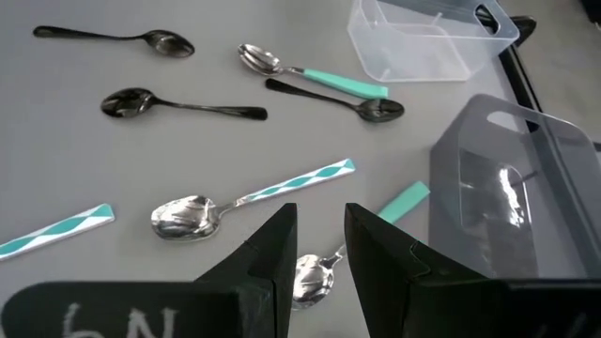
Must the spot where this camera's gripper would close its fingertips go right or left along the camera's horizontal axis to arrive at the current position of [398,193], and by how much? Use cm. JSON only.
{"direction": "right", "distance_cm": 9.8}

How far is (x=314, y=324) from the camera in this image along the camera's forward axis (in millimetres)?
253

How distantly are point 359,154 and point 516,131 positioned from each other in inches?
7.04

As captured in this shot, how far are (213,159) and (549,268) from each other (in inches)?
14.62

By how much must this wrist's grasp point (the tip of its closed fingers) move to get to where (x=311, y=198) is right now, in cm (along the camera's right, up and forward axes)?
(0.2, -1.4, 20.0)

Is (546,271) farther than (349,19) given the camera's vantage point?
No

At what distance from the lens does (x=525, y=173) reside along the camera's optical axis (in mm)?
365

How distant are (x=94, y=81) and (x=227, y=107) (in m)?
0.144

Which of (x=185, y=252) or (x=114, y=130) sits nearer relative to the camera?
(x=185, y=252)

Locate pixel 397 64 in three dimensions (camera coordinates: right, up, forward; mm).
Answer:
(126, 130, 388)

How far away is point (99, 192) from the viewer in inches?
10.64

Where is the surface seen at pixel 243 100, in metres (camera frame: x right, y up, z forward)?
(-0.063, 0.076, 0.352)

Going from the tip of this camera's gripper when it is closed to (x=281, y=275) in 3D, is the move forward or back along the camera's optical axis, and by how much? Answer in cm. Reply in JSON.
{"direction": "back", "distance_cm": 4.7}

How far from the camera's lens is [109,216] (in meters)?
0.255

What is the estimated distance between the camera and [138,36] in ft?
1.204

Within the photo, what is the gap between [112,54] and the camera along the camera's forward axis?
1.139 feet

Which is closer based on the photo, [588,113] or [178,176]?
[178,176]

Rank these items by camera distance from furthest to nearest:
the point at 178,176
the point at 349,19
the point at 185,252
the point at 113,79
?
the point at 349,19, the point at 113,79, the point at 178,176, the point at 185,252

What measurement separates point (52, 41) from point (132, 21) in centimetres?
9.0

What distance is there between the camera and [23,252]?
23.3 cm

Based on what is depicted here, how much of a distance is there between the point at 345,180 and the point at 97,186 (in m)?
0.237

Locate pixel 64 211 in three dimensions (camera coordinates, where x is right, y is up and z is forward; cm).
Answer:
(-19.9, -3.9, 25.7)

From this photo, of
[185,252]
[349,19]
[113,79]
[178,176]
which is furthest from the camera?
[349,19]

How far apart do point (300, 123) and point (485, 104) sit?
0.653ft

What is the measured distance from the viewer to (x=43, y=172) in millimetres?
269

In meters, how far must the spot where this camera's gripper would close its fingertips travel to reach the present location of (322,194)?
0.205

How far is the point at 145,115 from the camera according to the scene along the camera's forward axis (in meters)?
0.317
